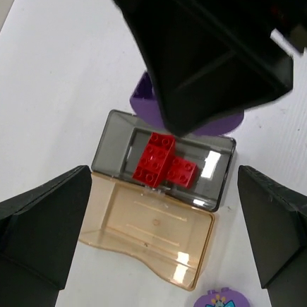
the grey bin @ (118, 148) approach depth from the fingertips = 144 mm.
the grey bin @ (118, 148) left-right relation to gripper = Left.
